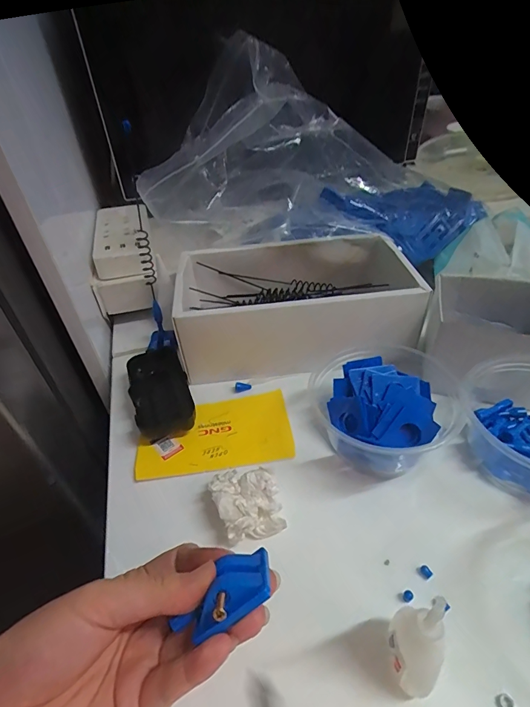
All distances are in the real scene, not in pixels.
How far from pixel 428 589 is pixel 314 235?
13.84 inches

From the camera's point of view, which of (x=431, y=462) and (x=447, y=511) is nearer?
(x=447, y=511)

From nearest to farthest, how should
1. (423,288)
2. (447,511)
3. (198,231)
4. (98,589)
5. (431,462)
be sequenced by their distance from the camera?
(98,589) → (447,511) → (431,462) → (423,288) → (198,231)

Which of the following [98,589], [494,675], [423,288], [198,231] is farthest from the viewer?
[198,231]

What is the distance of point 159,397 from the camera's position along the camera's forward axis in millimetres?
365

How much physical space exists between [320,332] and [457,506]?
0.182 metres

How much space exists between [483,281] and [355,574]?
0.967 ft

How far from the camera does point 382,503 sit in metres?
0.287

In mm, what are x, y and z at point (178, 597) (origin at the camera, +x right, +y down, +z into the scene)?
(-43, 119, 185)

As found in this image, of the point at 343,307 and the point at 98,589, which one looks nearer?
the point at 98,589

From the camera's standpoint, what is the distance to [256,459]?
32.1cm

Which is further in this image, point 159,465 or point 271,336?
point 271,336

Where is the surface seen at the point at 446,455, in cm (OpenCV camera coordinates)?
(15.0, 8.4, 31.2)

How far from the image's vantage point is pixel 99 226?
489 mm

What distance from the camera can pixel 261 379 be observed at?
393 millimetres

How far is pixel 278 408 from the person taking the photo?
359mm

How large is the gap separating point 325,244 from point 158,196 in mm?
195

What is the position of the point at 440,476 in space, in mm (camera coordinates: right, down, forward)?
(138, 97, 296)

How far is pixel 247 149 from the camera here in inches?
18.06

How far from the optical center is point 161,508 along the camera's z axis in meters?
0.298

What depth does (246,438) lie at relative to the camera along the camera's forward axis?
339mm

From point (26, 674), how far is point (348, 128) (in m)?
0.591
